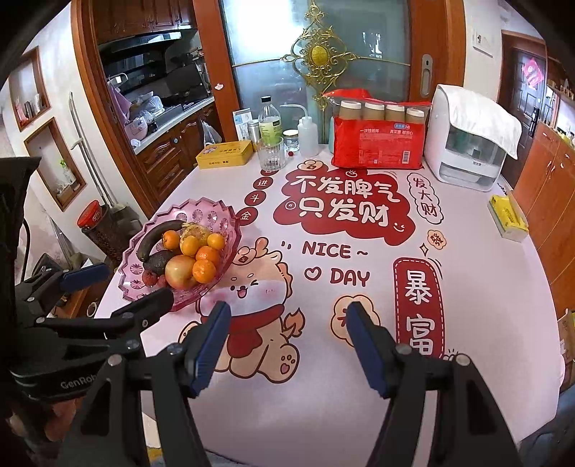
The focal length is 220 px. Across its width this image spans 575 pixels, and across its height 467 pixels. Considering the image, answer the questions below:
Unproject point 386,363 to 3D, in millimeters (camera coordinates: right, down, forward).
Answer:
(37, 44, 69)

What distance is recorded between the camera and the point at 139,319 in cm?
10.2

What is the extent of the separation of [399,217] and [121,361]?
0.521 metres

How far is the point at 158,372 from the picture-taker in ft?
0.201

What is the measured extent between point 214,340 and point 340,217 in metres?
0.427

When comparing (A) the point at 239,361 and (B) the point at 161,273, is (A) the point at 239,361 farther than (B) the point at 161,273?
No

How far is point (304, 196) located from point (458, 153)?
462 mm

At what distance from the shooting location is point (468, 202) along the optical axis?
47.0 centimetres

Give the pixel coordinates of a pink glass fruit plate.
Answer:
[230,219]

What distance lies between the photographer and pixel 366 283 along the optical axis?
36.5 centimetres

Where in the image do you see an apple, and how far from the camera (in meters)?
(179, 271), 0.343 meters

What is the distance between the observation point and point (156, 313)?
0.389ft

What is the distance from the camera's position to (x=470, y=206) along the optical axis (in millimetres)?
460

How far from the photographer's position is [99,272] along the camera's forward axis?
0.150m

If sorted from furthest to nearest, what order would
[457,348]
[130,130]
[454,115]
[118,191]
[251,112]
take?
[118,191], [130,130], [251,112], [454,115], [457,348]

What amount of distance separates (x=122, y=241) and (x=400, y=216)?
5.172 ft

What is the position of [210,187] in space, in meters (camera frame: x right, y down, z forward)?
(-0.234, -0.178, 0.610)

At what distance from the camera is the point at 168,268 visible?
34.7 centimetres

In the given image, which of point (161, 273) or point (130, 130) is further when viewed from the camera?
point (130, 130)
